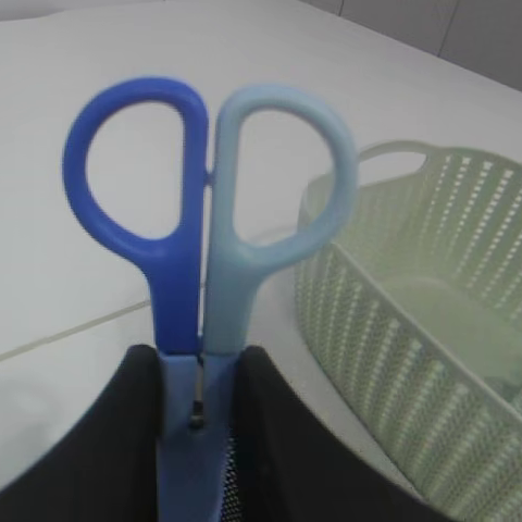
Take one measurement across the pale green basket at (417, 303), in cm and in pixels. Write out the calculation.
Real size ≈ 18.6 cm
Edge pixels: (415, 143), (415, 485)
Size in pixels = 485 - 143 = 342 px
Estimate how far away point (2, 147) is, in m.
0.474
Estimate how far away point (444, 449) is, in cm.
21.4
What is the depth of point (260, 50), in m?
0.699
